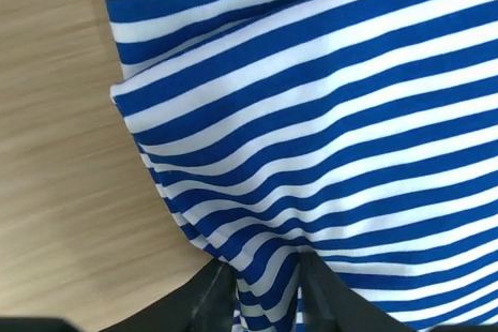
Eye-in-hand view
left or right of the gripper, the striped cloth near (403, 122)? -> Right for the striped cloth near (403, 122).
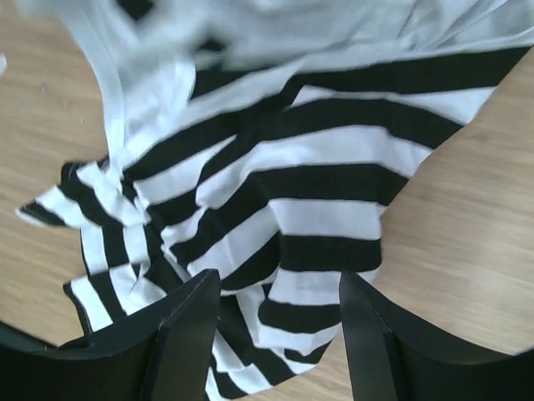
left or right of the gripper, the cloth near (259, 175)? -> Left for the cloth near (259, 175).
